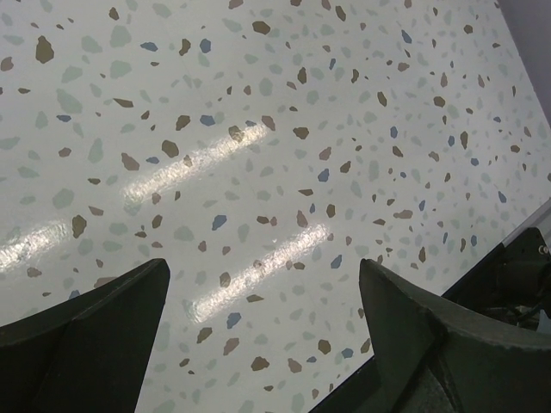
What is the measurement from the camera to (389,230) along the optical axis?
425 mm

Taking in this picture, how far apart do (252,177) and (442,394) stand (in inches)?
12.13

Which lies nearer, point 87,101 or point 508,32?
point 87,101

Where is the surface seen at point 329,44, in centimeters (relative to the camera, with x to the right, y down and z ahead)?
(5.9, -20.3, 41.1)

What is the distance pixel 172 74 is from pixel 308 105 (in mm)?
154

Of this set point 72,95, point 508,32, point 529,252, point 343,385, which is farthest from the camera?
point 508,32

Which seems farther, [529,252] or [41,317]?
[529,252]

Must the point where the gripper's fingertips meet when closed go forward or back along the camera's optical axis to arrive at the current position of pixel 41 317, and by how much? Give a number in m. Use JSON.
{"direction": "back", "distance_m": 0.065}

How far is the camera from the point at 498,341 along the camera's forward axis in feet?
0.202

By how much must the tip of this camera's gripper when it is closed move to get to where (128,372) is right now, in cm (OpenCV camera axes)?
(-4.1, 2.9, -4.0)

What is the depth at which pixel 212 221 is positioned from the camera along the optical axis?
1.139 feet

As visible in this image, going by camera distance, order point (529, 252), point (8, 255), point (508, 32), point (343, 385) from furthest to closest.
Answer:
1. point (508, 32)
2. point (529, 252)
3. point (343, 385)
4. point (8, 255)

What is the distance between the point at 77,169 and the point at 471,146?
502 millimetres

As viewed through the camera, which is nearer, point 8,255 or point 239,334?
point 8,255

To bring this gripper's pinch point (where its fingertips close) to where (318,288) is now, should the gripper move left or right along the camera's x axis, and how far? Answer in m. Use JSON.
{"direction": "right", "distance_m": 0.051}

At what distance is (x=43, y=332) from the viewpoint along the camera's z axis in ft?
0.233

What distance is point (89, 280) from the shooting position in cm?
30.4

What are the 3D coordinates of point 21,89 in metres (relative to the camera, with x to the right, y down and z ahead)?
(-0.230, -0.107, 0.295)

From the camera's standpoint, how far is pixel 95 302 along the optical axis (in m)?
0.093

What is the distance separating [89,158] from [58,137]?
1.26 inches

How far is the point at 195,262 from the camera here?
338mm

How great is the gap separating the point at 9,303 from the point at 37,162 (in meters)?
0.123

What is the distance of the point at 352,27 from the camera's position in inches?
16.76

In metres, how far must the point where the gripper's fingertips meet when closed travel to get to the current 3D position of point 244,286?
0.216

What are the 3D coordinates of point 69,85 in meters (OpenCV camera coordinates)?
(-0.197, -0.115, 0.308)

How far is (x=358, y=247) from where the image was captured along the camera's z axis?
0.407 m

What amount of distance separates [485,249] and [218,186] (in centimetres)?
39.5
